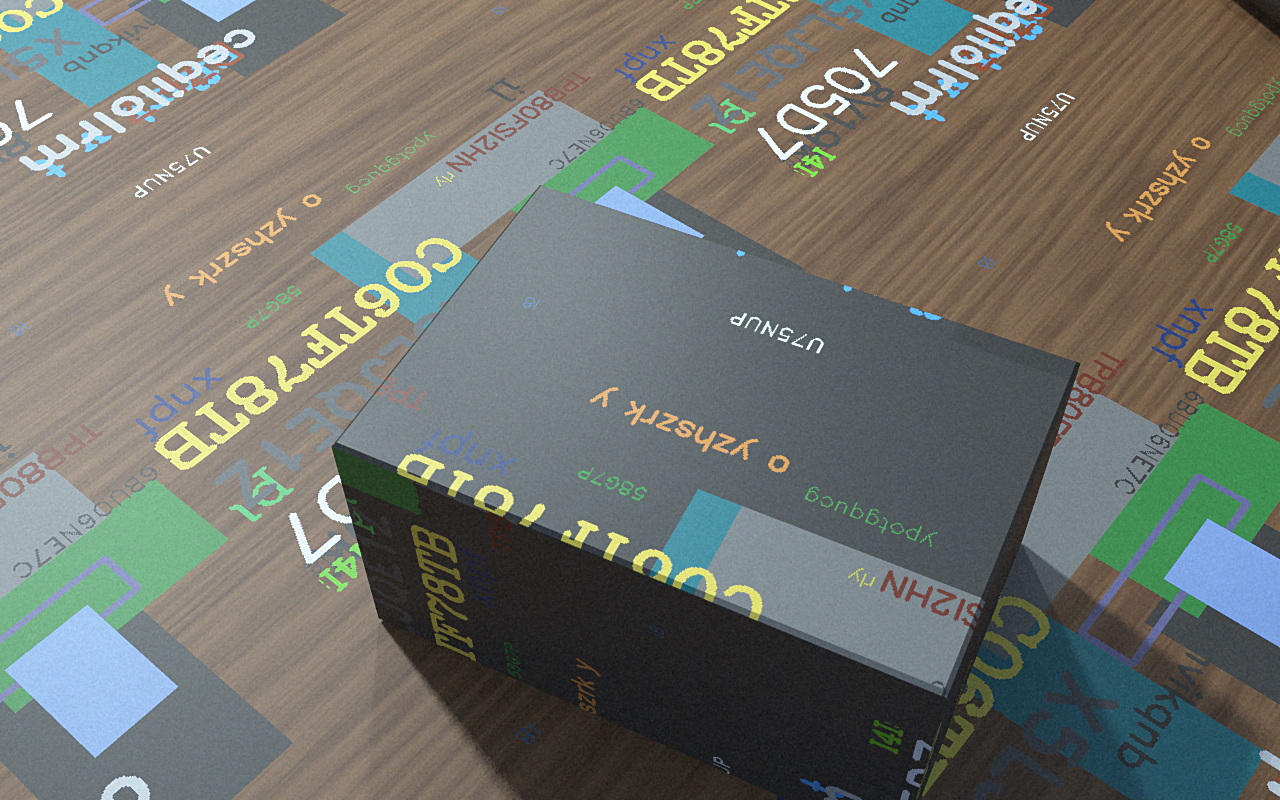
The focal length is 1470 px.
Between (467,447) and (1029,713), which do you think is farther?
(1029,713)

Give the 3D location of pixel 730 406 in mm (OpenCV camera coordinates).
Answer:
(17, 1, 269)

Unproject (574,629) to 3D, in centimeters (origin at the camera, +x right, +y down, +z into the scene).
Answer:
(-1.2, 4.2, 27.2)

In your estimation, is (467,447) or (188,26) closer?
(467,447)

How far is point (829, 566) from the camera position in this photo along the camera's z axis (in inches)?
9.70

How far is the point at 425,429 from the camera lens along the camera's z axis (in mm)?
266

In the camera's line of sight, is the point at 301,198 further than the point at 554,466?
Yes

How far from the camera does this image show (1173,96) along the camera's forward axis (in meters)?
0.420

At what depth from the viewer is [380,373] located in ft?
1.164

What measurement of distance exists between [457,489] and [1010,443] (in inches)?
3.88

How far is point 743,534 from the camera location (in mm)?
251

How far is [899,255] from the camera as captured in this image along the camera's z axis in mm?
379

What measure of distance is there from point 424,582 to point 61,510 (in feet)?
0.321

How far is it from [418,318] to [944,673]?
0.592 feet

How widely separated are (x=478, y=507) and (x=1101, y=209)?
212mm

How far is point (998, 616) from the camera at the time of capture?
1.014 ft

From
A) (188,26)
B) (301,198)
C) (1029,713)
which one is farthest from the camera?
(188,26)

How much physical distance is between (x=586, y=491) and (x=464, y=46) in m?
0.222

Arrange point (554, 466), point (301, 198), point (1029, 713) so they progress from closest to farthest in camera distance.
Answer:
point (554, 466), point (1029, 713), point (301, 198)

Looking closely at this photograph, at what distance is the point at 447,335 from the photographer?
281 mm

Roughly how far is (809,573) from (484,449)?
0.204 ft

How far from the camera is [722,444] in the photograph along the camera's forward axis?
263 millimetres

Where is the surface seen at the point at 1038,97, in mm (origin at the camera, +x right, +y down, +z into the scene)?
(114, -86, 420)
